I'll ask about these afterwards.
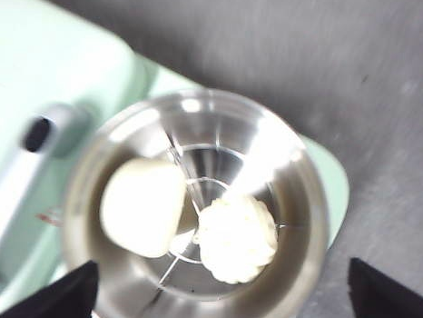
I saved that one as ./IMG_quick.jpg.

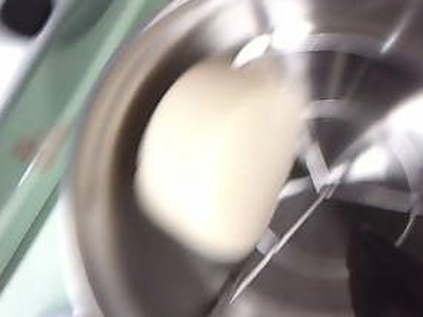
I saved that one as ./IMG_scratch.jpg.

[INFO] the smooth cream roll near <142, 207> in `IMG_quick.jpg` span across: 51 mm.
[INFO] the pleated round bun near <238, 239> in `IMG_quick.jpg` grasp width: 49 mm.
